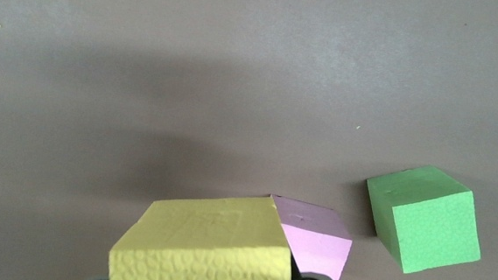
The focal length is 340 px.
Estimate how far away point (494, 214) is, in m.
0.316
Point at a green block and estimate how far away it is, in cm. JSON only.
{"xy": [423, 209], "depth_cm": 26.0}
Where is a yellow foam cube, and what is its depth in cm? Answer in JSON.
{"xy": [201, 266], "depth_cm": 11.4}
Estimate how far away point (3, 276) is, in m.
0.355
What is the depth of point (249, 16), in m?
0.292
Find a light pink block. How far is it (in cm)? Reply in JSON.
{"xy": [318, 237], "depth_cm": 26.5}
